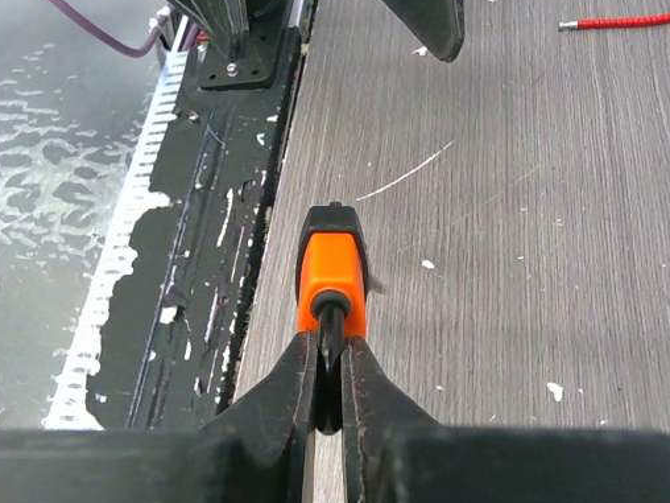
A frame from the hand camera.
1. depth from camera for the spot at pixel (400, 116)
39.4 cm.
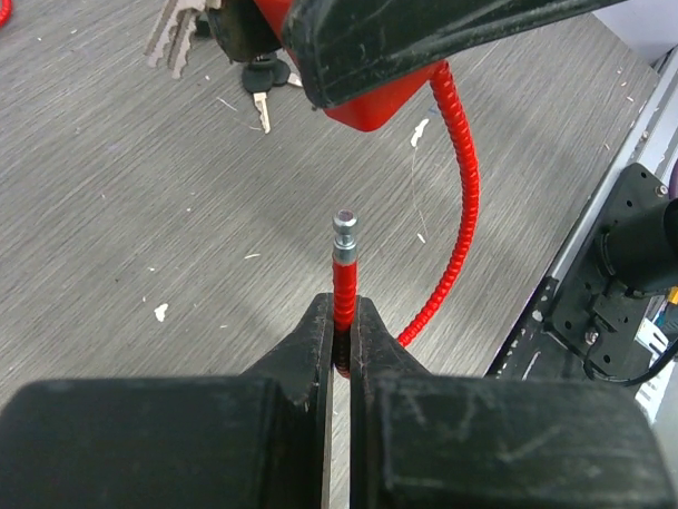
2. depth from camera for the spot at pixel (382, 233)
31.7 cm.
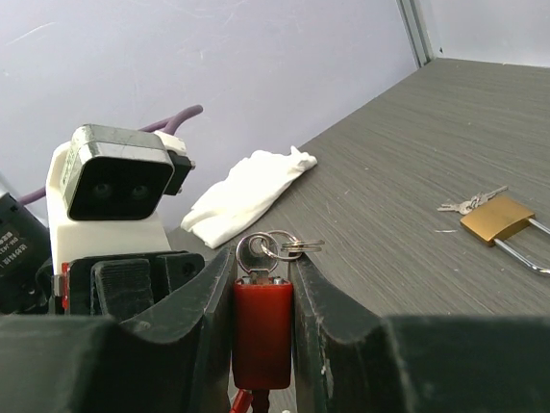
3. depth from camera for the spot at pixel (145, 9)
68.3 cm.
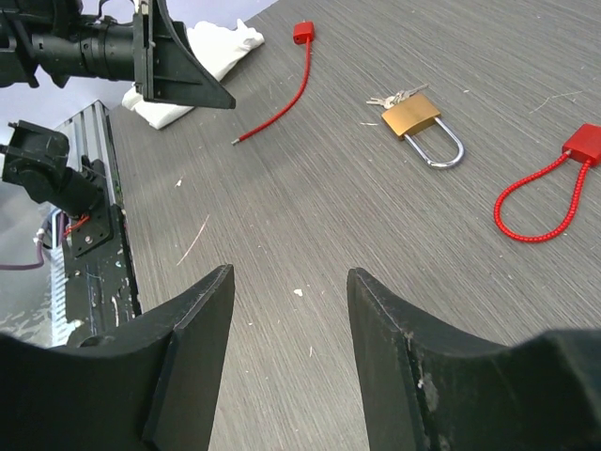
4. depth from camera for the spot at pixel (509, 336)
30.9 cm.
